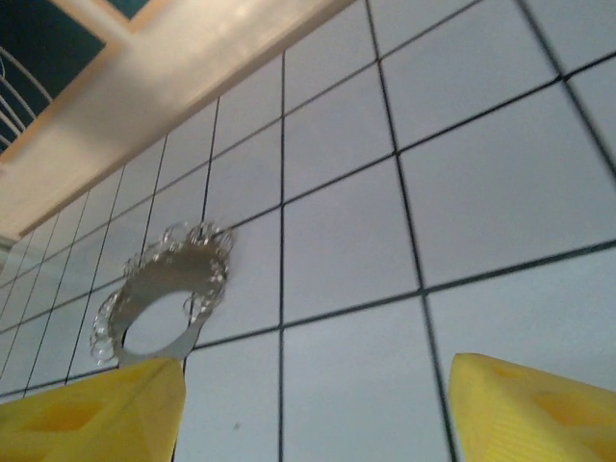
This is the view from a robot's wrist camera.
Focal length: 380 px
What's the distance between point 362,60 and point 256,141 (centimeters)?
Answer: It comes to 12.1 cm.
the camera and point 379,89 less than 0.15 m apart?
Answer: no
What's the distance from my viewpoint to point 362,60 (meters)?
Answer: It's roughly 0.320 m from the lens.
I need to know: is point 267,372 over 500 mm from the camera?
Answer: no
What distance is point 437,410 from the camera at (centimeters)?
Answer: It's 18.0 cm away.
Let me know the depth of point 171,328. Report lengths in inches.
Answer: Somewhere near 13.0 in.
